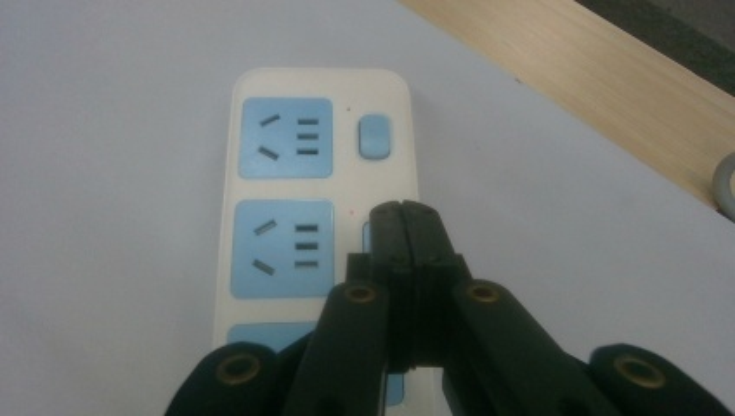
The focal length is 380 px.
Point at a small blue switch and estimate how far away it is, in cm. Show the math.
Location: (373, 134)
Edge pixels: (359, 136), (390, 136)
Span in pixels = 390 - 359 = 31 px
Physical span ≈ 1.2 cm
Distance from the camera = focal length × physical span / span in pixels = 380 × 1.2 / 31 = 14.7 cm
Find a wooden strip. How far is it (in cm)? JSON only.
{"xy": [649, 104], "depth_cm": 22.8}
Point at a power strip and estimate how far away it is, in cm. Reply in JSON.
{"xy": [323, 155], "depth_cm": 14.2}
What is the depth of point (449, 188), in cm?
17.4
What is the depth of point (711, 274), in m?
0.17
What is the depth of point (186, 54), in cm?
18.6
